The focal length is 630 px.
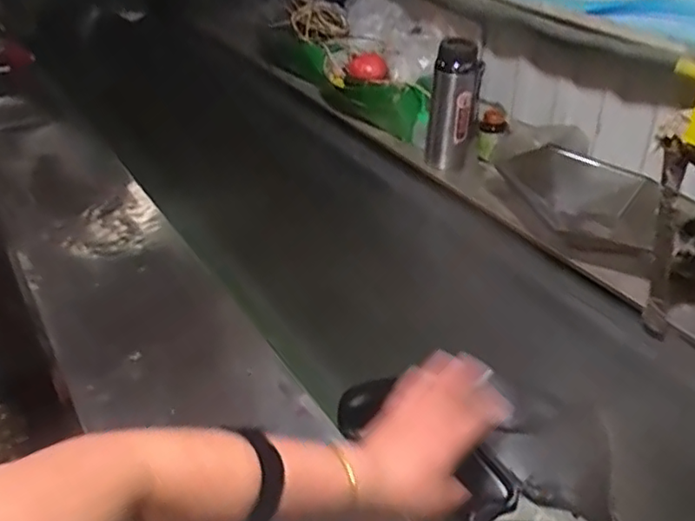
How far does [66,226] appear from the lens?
1.029 m

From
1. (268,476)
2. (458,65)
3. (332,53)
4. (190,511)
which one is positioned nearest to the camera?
(190,511)

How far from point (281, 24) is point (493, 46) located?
56.2 cm

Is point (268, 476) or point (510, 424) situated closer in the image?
point (268, 476)

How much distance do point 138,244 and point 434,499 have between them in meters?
0.669

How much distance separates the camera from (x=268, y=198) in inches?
71.36

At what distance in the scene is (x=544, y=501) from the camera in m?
0.589

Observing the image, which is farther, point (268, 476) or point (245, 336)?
point (245, 336)

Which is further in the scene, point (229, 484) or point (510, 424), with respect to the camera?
point (510, 424)

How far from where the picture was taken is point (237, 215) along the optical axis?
1827 millimetres

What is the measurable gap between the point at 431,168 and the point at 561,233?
0.344 metres

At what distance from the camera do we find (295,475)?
0.458 m

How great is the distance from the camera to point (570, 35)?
1.089 meters

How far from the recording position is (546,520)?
58.5cm

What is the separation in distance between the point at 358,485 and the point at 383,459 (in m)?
0.039

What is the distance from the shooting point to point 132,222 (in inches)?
40.96

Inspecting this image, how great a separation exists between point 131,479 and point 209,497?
6.4cm

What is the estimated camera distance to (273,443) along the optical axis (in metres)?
0.470

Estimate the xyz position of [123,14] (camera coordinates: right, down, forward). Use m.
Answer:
(-0.690, -0.760, 1.938)

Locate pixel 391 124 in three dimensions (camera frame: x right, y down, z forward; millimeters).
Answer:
(92, -287, 1324)

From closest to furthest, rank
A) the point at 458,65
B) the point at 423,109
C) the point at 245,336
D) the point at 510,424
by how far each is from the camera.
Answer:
the point at 510,424 → the point at 245,336 → the point at 458,65 → the point at 423,109

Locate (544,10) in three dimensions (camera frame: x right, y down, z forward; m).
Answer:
(0.342, -0.434, 1.092)

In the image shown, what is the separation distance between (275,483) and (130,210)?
0.742 m
